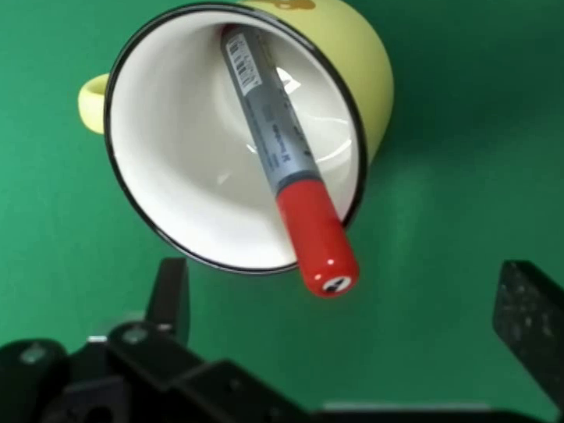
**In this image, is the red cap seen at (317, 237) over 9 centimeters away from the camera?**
yes

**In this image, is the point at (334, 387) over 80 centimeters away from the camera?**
no

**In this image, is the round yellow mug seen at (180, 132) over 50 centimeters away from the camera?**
no

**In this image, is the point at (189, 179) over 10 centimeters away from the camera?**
yes

